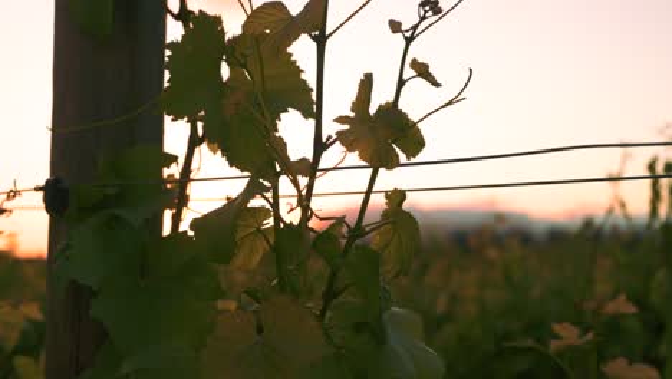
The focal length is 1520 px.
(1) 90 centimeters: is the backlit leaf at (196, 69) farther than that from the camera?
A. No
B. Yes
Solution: B.
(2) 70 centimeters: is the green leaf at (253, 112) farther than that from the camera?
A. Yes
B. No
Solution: A.
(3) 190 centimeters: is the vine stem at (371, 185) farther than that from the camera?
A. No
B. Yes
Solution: A.
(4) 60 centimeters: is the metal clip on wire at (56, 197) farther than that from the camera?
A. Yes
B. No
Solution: A.
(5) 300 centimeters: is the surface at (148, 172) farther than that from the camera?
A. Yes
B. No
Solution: B.
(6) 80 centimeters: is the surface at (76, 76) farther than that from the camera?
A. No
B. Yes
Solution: B.
